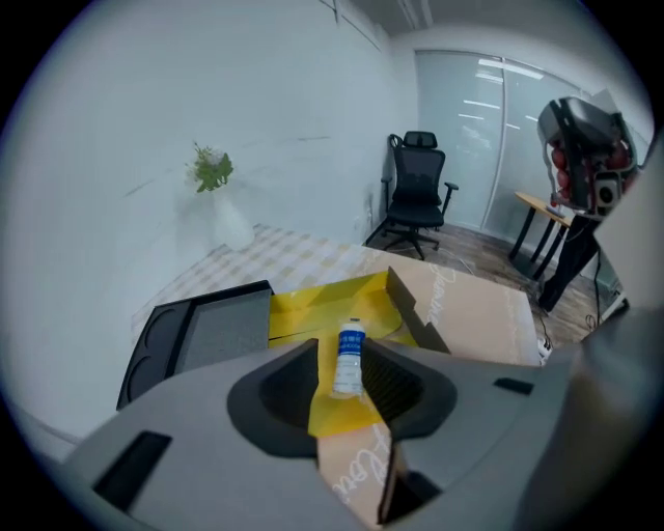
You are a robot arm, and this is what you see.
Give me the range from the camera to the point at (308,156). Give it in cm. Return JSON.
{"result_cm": 72.8}

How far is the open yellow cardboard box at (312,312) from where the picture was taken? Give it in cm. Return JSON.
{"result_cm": 26.1}

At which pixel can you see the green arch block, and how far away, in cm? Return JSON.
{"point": null, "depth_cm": null}

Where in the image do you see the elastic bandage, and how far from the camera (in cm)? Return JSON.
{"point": null, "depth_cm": null}

